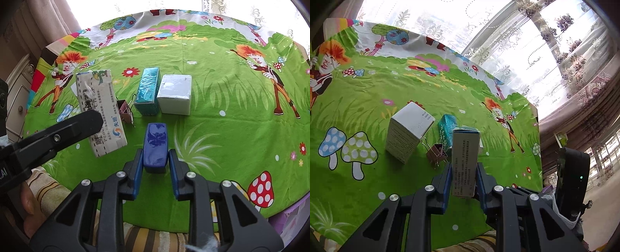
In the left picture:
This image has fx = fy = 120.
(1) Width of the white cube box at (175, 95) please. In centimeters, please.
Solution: 4.0 cm.
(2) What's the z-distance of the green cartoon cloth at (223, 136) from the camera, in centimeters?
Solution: 13.9 cm.
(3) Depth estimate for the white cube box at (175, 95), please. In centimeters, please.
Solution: 13.7 cm.
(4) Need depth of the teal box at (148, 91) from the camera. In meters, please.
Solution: 0.151 m.
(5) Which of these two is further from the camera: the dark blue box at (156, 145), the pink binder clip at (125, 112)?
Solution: The pink binder clip.
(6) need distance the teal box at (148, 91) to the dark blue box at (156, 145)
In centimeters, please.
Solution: 7.2 cm.
